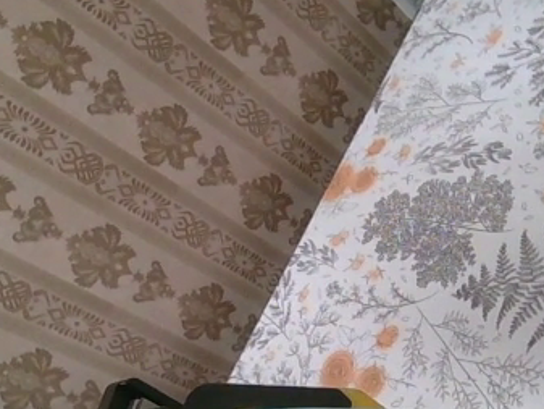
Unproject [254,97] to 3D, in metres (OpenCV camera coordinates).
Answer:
(-0.019, -0.116, 0.714)

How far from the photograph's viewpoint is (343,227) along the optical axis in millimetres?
626

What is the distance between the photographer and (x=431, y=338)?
18.41 inches

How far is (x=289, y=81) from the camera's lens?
735 millimetres

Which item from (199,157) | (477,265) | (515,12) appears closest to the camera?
(477,265)

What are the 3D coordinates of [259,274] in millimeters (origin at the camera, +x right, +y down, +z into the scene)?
(-15, 82, 735)

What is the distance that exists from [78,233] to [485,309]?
0.39m

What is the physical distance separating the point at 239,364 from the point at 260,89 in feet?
0.99

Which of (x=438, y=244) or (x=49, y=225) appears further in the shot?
(x=49, y=225)

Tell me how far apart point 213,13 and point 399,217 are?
29.5cm

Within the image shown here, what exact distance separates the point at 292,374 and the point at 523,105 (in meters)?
0.30

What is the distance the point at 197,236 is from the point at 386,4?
0.37 m

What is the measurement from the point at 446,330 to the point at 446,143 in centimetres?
18.8

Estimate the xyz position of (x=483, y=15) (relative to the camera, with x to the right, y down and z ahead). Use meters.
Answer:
(0.206, -0.183, 0.633)

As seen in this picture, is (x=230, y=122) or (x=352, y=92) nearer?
(x=230, y=122)

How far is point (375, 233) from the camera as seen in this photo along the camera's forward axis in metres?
0.58

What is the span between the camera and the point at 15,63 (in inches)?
23.10

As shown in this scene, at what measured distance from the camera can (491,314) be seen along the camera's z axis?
17.34 inches

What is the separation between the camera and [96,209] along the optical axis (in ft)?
2.08

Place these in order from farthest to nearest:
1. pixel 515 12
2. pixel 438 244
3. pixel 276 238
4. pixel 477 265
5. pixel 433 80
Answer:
pixel 276 238 > pixel 433 80 > pixel 515 12 > pixel 438 244 > pixel 477 265

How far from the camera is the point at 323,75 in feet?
2.49

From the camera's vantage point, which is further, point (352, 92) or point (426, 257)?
point (352, 92)

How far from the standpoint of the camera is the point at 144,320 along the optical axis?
0.67m
